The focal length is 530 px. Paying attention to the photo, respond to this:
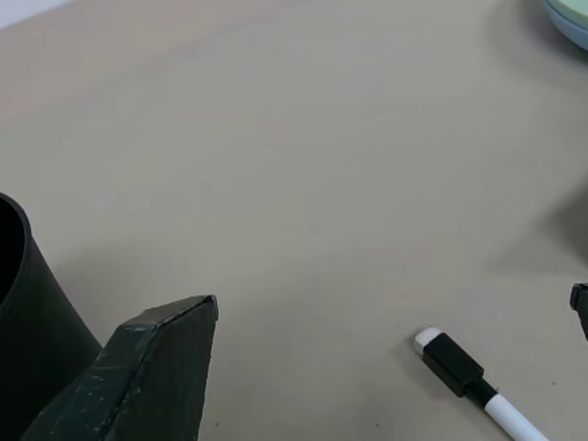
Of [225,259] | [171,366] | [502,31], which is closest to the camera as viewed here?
[171,366]

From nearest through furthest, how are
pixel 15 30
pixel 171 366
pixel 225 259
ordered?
1. pixel 171 366
2. pixel 225 259
3. pixel 15 30

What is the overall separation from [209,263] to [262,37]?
0.725ft

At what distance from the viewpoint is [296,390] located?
0.701ft

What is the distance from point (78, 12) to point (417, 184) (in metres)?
0.38

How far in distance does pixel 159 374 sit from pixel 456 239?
203mm

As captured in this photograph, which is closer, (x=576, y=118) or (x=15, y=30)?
(x=576, y=118)

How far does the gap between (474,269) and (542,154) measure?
0.286 feet

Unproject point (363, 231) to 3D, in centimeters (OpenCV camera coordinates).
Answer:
(3.5, 0.6, 26.6)

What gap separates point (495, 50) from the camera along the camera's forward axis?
0.35 meters

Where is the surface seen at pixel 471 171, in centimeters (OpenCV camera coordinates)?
(9.5, -2.6, 28.0)

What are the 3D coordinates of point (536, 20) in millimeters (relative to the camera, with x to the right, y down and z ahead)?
(173, -143, 371)

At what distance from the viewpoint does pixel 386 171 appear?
0.29 m

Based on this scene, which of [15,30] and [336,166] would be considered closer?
[336,166]

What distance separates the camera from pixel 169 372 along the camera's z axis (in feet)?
0.26

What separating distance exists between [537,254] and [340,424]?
0.392 ft

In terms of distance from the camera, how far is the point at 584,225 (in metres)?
0.24

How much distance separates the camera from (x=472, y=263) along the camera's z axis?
0.789 feet

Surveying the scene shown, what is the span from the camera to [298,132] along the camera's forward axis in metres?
0.33

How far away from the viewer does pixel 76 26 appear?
48.7 centimetres

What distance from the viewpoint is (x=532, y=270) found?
9.12 inches

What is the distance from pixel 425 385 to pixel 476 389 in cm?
2.1

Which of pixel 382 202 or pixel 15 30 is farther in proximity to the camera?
pixel 15 30
